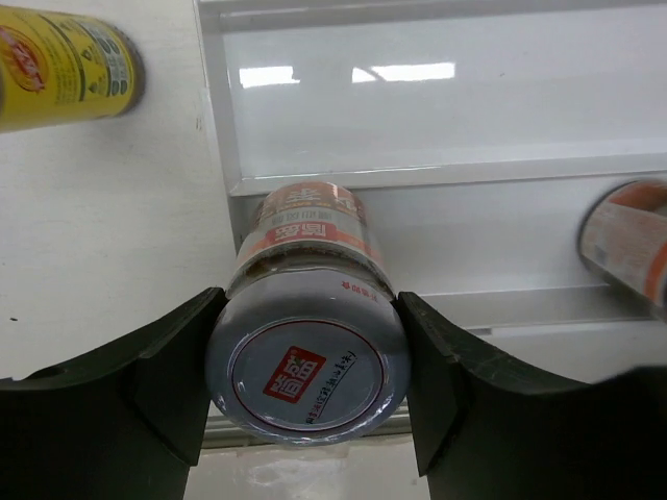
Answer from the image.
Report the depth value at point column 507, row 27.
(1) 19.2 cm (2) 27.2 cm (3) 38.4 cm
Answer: (1) 19.2 cm
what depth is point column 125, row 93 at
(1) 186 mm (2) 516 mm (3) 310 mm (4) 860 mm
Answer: (1) 186 mm
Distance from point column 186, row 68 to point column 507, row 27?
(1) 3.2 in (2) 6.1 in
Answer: (2) 6.1 in
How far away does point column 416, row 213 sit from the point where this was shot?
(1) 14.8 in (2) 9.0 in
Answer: (2) 9.0 in
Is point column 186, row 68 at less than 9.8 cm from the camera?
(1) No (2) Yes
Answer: (1) No
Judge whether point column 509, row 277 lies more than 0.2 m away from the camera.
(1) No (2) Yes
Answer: (2) Yes
